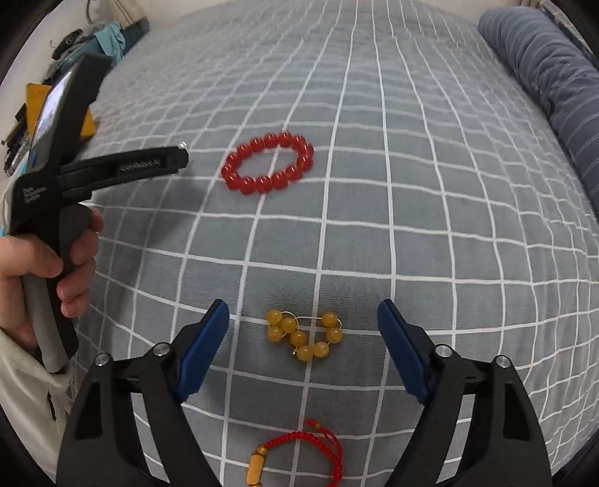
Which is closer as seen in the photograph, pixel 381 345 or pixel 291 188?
pixel 381 345

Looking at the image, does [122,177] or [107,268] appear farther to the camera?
[107,268]

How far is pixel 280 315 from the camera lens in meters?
0.14

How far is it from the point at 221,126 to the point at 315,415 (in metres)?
0.28

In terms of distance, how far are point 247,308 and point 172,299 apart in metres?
0.06

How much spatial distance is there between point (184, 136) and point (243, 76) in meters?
0.15

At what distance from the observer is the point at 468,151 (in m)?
0.19

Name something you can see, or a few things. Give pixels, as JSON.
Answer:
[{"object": "red cord bracelet", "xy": [299, 459]}, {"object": "red bead bracelet", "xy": [268, 162]}]

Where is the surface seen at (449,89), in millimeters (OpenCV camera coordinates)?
(225, -242, 247)

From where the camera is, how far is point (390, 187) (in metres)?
0.17

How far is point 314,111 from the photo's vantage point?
0.724 feet

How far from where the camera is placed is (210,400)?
4.79 inches

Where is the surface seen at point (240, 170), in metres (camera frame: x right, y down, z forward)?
(-0.058, -0.066, 0.193)

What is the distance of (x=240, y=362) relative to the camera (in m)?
0.13

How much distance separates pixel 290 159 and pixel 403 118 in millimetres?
139

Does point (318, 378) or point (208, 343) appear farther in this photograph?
point (318, 378)

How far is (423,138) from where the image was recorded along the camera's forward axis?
0.20 m

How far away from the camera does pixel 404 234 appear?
157 millimetres
